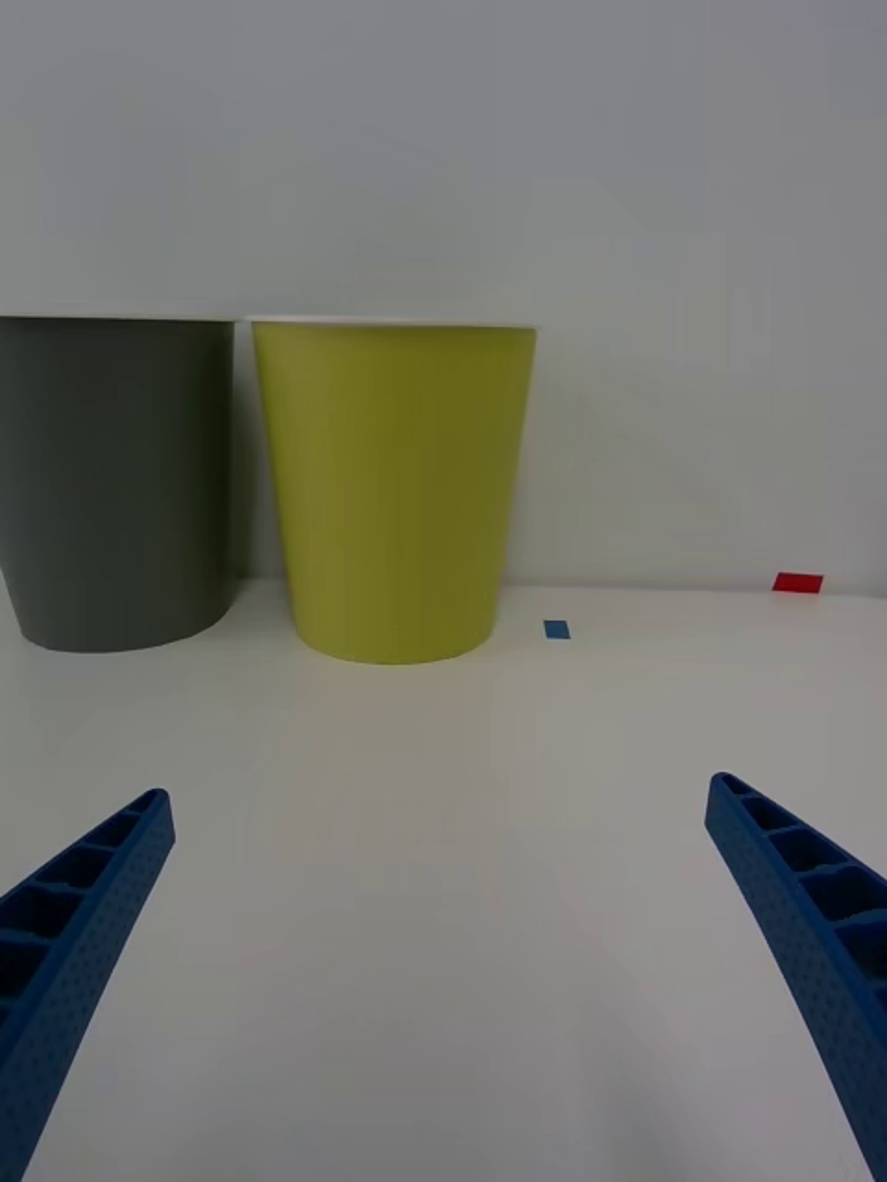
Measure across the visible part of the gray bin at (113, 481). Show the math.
Real span ≈ 22.8 cm
Edge pixels: (123, 320), (123, 651)
Apparent span = 651 - 320 = 331 px
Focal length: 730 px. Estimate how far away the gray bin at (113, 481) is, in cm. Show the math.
Depth = focal length * real span / apparent span = 730 * 22.8 / 331 = 50.3 cm
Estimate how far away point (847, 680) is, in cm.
51.2
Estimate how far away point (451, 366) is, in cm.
42.9
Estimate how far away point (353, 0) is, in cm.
51.4
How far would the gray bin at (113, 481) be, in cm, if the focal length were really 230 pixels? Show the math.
Depth = focal length * real span / apparent span = 230 * 22.8 / 331 = 15.8 cm
